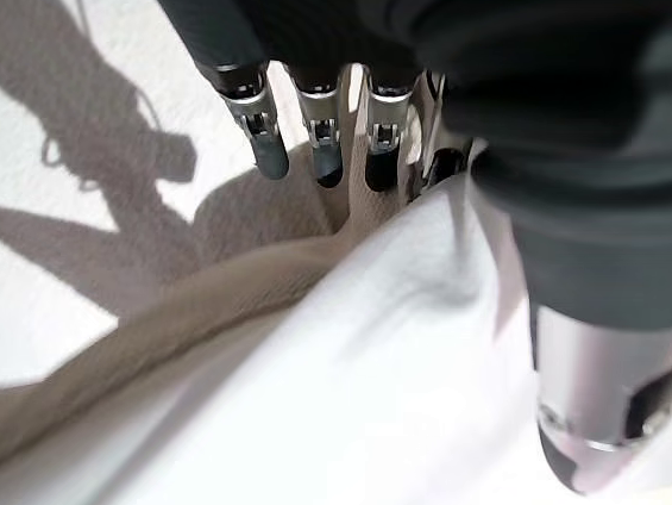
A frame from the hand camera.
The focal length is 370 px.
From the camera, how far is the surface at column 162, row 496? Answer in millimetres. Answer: ~95 mm
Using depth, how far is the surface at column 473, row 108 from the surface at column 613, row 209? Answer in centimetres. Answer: ~3 cm
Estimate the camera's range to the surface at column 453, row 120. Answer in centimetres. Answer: ~7 cm
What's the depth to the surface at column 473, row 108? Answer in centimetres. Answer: ~6 cm
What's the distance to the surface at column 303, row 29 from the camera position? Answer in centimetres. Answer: ~8 cm
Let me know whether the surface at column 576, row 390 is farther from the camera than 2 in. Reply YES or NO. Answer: YES
